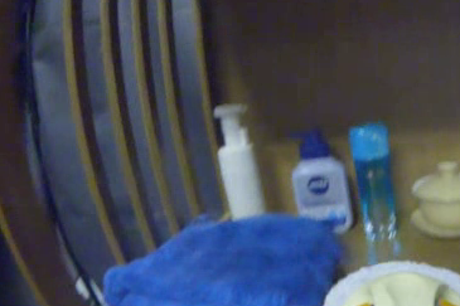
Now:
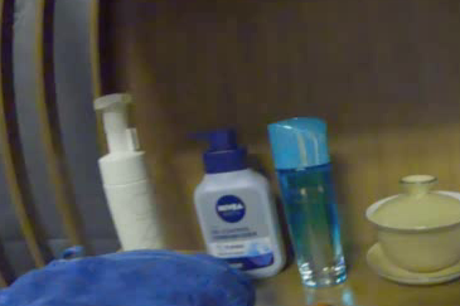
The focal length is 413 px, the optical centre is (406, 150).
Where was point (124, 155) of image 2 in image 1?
[238, 148]
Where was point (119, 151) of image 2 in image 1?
[234, 145]
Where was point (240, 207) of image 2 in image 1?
[325, 184]
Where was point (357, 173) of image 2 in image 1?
[406, 160]
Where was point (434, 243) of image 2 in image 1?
[456, 210]
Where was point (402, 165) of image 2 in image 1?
[438, 153]
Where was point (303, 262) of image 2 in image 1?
[367, 222]
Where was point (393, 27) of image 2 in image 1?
[432, 55]
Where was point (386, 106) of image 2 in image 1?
[426, 112]
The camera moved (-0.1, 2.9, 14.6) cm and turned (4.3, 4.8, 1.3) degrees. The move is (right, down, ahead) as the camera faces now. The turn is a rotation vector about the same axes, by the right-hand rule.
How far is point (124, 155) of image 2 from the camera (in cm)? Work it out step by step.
Same point in image 1: (238, 148)
Lens distortion: too large to triangulate
Depth ≈ 27.1 cm
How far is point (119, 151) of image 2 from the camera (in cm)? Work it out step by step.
Same point in image 1: (234, 145)
Lens distortion: too large to triangulate
Depth ≈ 27.0 cm
